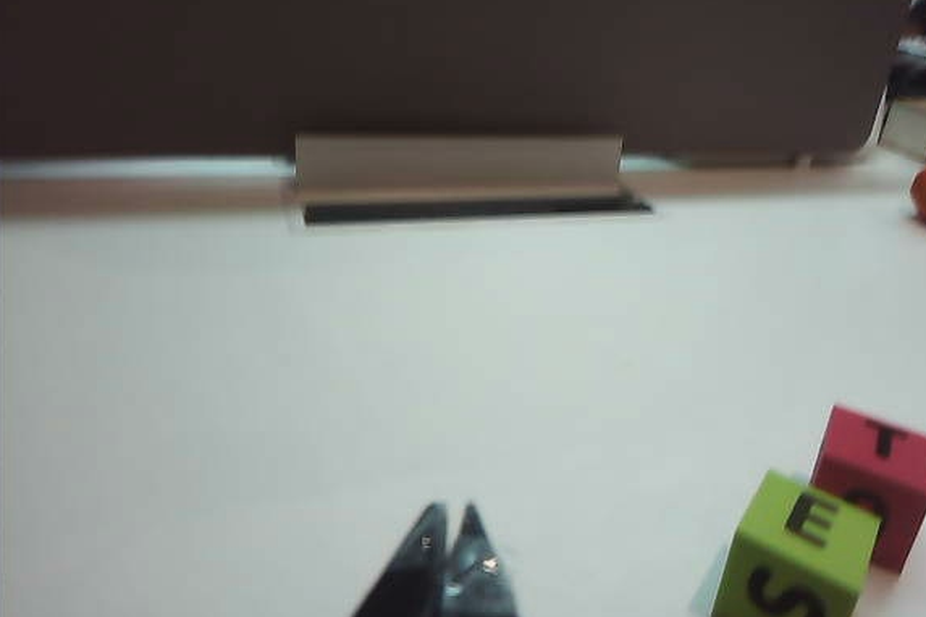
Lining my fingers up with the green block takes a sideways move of 12 cm right.
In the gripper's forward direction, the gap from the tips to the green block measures 14 cm.
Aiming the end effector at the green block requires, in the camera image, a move down.
